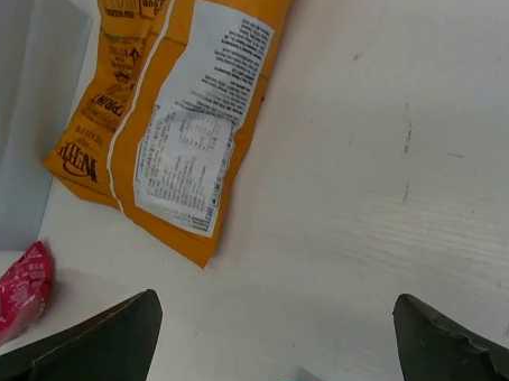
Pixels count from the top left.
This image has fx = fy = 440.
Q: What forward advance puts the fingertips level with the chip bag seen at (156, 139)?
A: 16.6 centimeters
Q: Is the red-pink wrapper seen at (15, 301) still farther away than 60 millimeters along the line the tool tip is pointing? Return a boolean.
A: True
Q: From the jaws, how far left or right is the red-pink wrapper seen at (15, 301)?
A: 21.8 centimeters left
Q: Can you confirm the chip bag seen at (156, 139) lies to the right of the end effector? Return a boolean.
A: False
